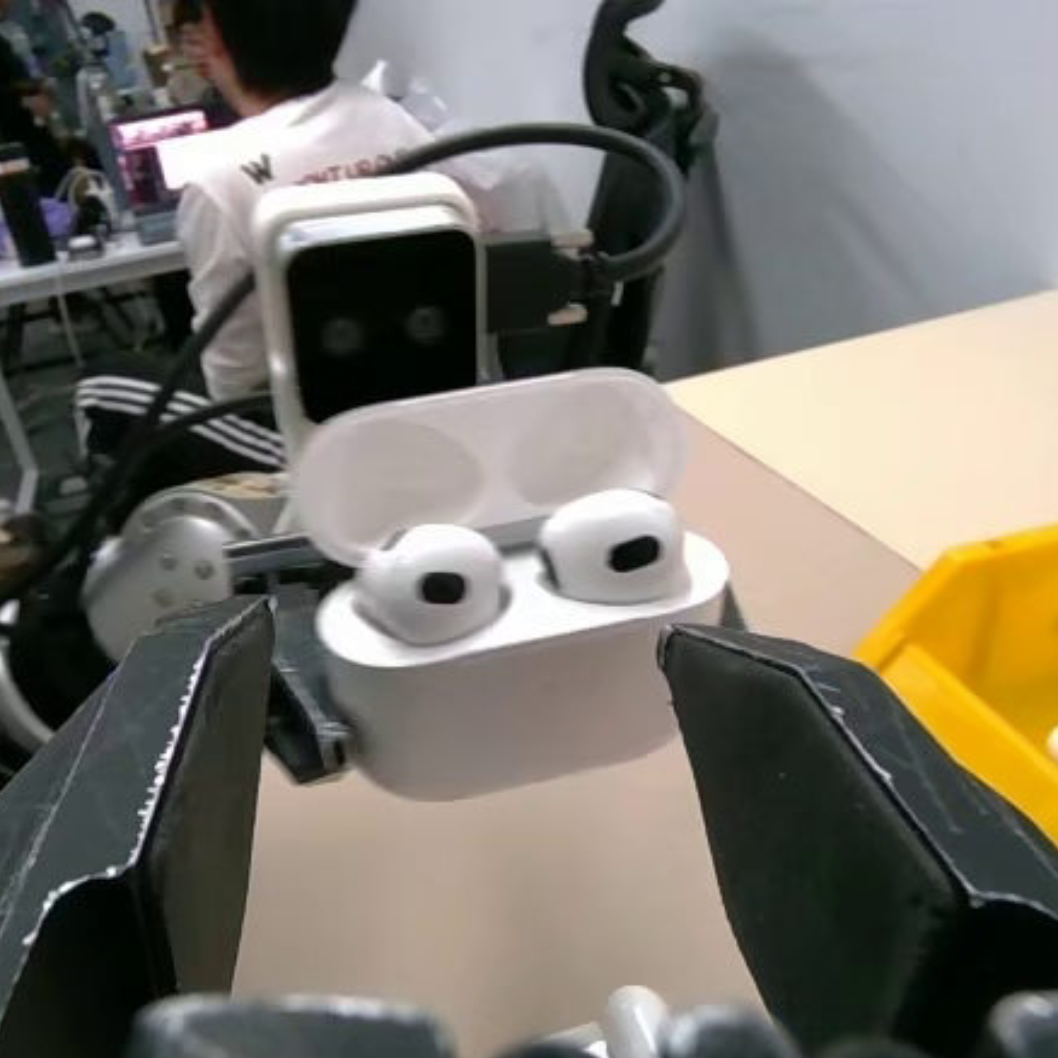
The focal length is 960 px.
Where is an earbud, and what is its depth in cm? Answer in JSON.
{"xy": [612, 544], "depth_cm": 14.1}
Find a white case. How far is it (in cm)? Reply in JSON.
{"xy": [375, 481], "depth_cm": 16.6}
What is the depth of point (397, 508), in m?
0.163
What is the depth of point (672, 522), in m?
0.140
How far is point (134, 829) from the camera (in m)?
0.060
